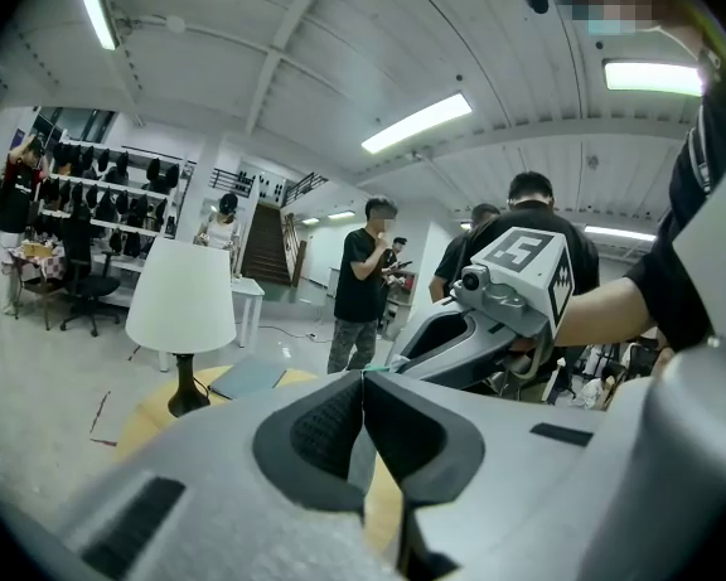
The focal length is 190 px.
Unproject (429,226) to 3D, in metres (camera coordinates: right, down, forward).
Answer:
(1.318, -1.267, 3.538)

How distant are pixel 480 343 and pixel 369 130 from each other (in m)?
2.867

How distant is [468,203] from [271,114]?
3762mm

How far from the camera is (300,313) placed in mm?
3592

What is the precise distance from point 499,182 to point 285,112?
327.5cm

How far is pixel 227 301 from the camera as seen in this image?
32.8 centimetres

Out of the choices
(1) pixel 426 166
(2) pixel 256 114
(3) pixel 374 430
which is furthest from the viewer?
(1) pixel 426 166

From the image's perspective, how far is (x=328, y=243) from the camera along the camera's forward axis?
15.996 ft

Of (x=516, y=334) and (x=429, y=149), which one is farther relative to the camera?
(x=429, y=149)

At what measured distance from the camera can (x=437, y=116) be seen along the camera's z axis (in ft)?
3.991

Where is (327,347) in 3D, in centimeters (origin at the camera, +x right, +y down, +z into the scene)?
(-51.9, 82.9, 269.9)

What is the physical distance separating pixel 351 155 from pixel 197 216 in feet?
8.307

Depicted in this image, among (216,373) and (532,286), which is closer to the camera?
(532,286)

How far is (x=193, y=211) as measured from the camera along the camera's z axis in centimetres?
193.6

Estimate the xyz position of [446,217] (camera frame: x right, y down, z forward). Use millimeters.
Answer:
(1878, -1616, 3872)

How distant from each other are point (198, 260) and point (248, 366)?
42.6 centimetres

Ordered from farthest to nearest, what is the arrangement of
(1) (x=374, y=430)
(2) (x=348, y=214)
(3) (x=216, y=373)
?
(2) (x=348, y=214) → (3) (x=216, y=373) → (1) (x=374, y=430)

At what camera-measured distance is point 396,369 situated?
143mm

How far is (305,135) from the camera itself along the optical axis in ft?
7.585

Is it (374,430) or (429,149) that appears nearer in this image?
(374,430)

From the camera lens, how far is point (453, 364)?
0.126 m

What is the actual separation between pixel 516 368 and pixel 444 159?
2.992 m

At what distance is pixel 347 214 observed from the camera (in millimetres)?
4668
